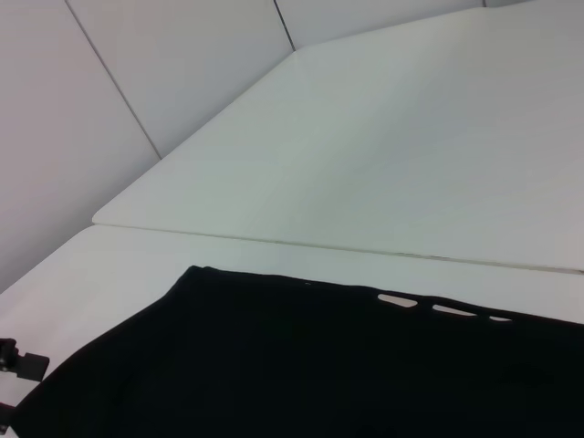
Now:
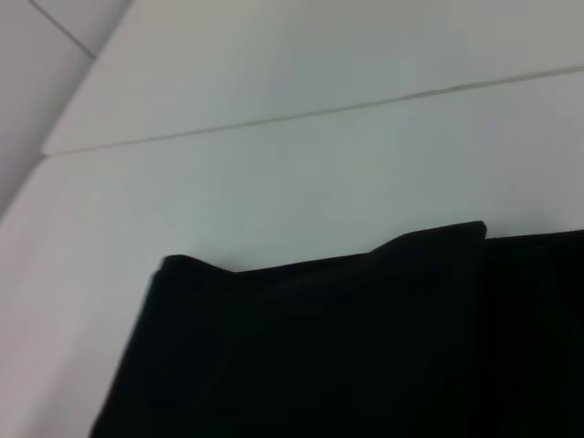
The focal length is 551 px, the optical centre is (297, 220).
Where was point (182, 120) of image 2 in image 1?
[217, 225]
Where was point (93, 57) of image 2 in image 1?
[160, 158]
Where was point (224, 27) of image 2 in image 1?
[274, 164]
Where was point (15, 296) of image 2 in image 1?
[27, 332]
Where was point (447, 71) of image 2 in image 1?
[433, 243]
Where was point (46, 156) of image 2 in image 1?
[95, 224]
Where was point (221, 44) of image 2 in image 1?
[268, 176]
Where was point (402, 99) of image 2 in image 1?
[394, 254]
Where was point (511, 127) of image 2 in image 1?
[467, 297]
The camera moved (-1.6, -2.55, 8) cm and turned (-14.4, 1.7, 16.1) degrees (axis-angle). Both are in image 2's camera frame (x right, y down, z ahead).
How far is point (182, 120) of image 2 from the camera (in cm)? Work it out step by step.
In image 1: (217, 225)
Lens distortion: small
Corrected for the turn = (217, 225) rotated by (14.4, -1.7, -16.1) degrees = (183, 111)
Disparity in y = 111 − 120 = -9 px, too small to triangulate
Depth by eye ≈ 55.6 cm
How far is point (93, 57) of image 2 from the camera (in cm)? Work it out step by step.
In image 1: (160, 158)
Lens distortion: small
Corrected for the turn = (160, 158) rotated by (14.4, -1.7, -16.1) degrees = (102, 58)
Disparity in x = 102 − 93 = 9 px, too small to triangulate
Depth by eye ≈ 83.4 cm
